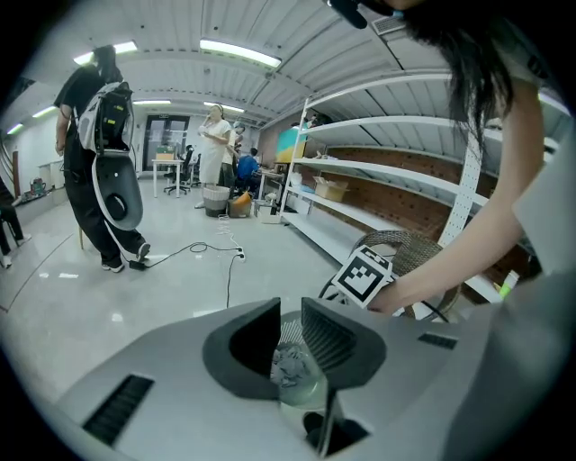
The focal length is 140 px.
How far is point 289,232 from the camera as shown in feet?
6.474

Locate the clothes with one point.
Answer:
(290,362)

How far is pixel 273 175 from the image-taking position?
2.888 m

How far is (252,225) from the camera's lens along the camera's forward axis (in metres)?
1.923

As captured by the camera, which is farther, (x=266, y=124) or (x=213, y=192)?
(x=266, y=124)

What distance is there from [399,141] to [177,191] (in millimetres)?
3670

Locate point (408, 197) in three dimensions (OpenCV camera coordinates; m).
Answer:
(1.293, -0.363, 1.159)

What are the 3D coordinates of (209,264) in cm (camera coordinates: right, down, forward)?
(-64.4, 27.0, 100.1)

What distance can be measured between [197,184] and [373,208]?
4.790 m

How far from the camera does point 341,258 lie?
4.060ft

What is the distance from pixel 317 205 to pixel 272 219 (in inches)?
34.32

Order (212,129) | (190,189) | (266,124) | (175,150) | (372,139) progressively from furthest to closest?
(266,124) → (190,189) → (175,150) → (212,129) → (372,139)

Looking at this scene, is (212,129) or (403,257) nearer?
(403,257)

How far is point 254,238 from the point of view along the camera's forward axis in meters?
1.585

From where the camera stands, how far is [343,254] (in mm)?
1316

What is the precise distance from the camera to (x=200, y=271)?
905 millimetres

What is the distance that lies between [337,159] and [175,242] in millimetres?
1884

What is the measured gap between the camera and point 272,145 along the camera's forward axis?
161.00 inches
